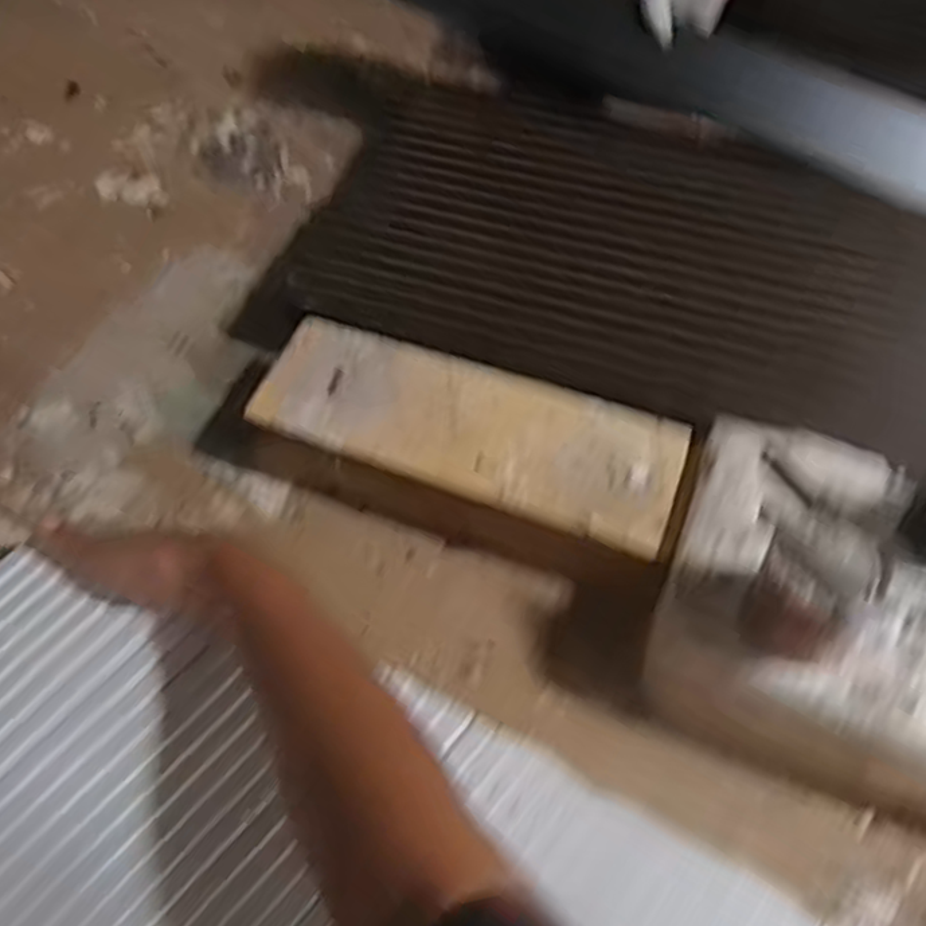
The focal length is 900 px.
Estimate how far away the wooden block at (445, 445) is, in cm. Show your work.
Edges: (256, 388), (674, 513)
True span ~ 33.1 cm
Span in the image = sqrt((674 - 256)**2 + (513 - 388)**2) = 436 px
Distance from the camera = focal length * true span / span in the image = 900 * 33.1 / 436 = 68.3 cm
